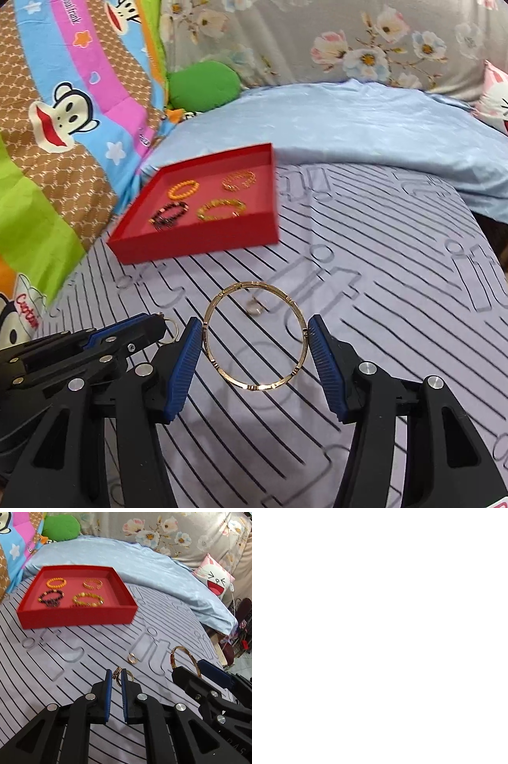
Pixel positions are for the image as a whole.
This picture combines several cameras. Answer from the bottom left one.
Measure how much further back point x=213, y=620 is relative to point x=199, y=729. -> 516 millimeters.
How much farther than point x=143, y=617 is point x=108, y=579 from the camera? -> 85 millimeters.
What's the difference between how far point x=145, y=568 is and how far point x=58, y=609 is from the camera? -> 338 millimeters.
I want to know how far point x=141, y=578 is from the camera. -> 433 millimeters.
